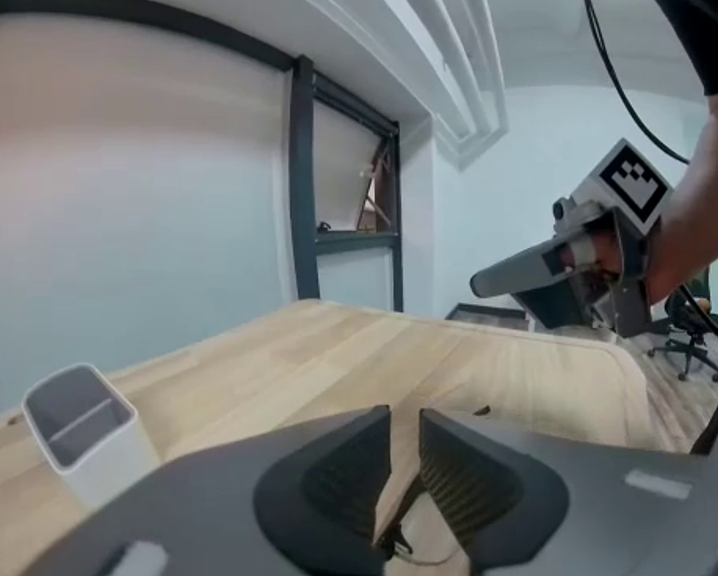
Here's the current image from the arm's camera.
the table @ <482, 364> depth value:
12.0 inches
nearer to lens (the spot at pixel <544, 339> / the spot at pixel <544, 93>):
the spot at pixel <544, 339>
depth at the spot at pixel <453, 190>:
83.2 inches
measured depth of the spot at pixel <319, 295>:
45.8 inches
the table @ <482, 364> / the spot at pixel <427, 350> distance:
3.7 inches
the spot at pixel <190, 187> vs the spot at pixel <303, 408> closest:
the spot at pixel <303, 408>
